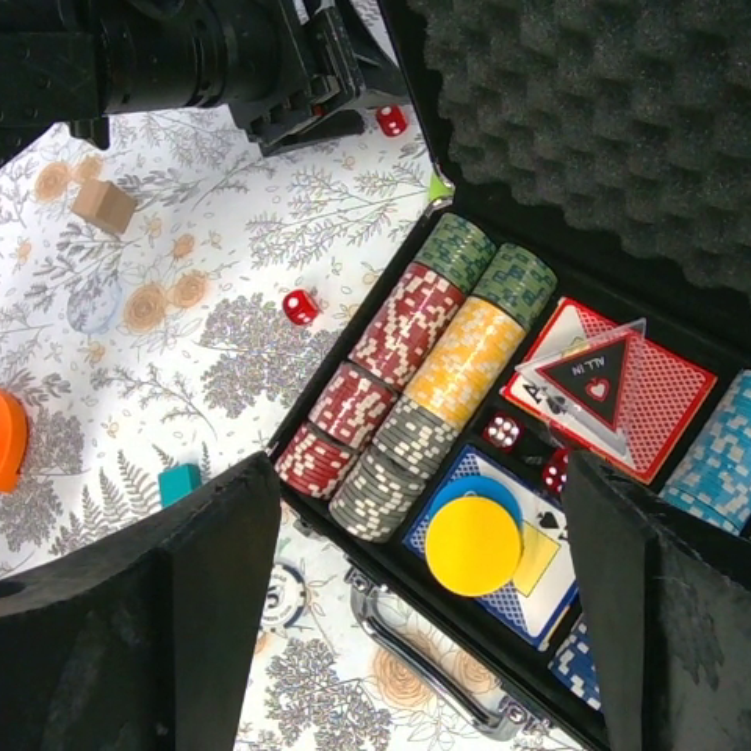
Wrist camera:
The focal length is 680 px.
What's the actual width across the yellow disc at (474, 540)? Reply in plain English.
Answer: 49mm, roughly.
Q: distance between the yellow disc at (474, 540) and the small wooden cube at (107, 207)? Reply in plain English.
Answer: Close to 397mm.
